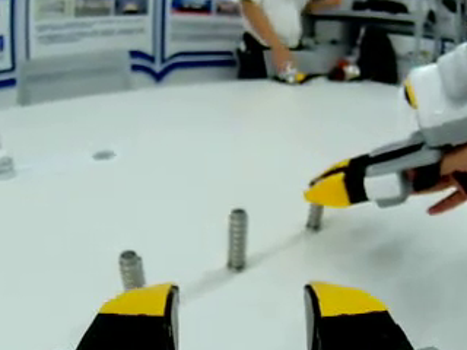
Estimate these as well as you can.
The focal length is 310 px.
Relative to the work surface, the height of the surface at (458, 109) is fifteen centimetres.
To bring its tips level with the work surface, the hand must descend nine centimetres.
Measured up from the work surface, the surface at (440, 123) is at fourteen centimetres.
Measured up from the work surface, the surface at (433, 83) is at seventeen centimetres.
